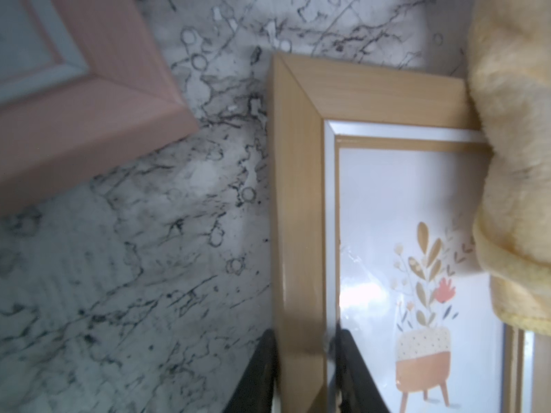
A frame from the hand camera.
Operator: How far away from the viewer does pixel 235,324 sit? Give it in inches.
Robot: 3.6 in
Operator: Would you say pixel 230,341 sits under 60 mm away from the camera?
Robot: Nope
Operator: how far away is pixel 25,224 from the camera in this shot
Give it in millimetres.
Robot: 79 mm
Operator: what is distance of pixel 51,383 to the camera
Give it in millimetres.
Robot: 84 mm
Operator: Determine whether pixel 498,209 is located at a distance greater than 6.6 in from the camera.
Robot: Nope
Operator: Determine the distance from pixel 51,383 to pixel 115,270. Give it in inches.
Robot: 1.5 in
